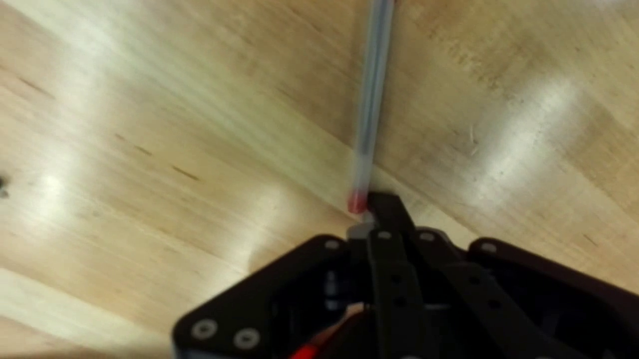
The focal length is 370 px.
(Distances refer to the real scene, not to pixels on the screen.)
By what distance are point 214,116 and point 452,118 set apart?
3.88 inches

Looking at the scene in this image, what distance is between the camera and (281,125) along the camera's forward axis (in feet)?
0.49

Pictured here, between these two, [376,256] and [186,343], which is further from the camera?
[376,256]

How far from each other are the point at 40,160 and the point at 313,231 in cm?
11.6

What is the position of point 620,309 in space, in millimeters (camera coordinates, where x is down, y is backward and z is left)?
(32, -92, -75)

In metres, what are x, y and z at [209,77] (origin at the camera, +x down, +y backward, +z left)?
(-0.039, -0.140, 0.042)

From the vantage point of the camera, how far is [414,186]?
0.17 meters

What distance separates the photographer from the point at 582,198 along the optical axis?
17.9cm

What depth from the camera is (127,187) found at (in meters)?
0.15

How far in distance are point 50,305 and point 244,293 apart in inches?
5.39

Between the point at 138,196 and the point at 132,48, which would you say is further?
the point at 138,196

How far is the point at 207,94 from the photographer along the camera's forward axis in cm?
14.2

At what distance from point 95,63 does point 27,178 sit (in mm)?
57

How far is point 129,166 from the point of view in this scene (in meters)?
0.15

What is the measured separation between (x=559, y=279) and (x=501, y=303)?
0.03m

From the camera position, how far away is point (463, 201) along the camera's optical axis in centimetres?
17.3

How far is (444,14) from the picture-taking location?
5.48 inches

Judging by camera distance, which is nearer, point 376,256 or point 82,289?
point 376,256

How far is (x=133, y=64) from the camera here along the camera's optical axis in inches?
5.33

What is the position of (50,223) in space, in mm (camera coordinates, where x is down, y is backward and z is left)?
(18, -157, 115)

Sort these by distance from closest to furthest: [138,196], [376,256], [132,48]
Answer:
[376,256] < [132,48] < [138,196]

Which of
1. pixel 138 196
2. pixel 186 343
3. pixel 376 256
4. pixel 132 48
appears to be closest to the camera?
pixel 186 343

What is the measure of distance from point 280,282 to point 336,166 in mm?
71
